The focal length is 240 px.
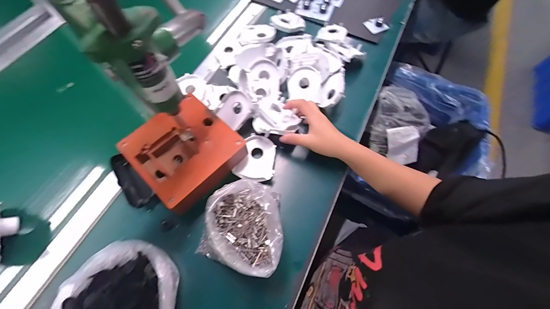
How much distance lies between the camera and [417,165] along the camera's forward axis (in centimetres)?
72.4

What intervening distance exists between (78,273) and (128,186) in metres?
0.136

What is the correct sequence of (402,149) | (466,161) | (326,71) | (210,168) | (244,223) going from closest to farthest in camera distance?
(244,223)
(210,168)
(326,71)
(402,149)
(466,161)

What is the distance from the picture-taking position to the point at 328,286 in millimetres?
344

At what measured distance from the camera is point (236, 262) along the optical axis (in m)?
0.292

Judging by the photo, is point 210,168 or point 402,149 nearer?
point 210,168

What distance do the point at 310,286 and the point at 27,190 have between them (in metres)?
0.947

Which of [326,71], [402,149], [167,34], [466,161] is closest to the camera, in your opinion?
[167,34]

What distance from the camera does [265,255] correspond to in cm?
31.1

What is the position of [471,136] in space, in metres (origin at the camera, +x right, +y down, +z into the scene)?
(0.533, -0.049, 0.636)

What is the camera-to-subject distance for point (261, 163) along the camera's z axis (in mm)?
424

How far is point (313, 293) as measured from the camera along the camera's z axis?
0.381 meters

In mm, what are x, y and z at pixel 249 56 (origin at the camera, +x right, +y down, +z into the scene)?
(-52, -198, 474)

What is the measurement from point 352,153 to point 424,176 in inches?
4.79

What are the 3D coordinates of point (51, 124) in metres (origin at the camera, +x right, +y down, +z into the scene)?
(-0.698, -0.095, 0.745)

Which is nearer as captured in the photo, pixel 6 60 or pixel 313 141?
pixel 313 141

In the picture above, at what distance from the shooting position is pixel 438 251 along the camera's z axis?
226 mm

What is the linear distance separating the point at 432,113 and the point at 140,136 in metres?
0.826

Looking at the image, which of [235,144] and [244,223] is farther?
[235,144]

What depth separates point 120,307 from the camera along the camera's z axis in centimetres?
30.9

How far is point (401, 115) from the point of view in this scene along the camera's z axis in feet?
1.882

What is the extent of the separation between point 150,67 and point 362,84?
43.6 cm

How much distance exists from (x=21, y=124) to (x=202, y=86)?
0.595 meters
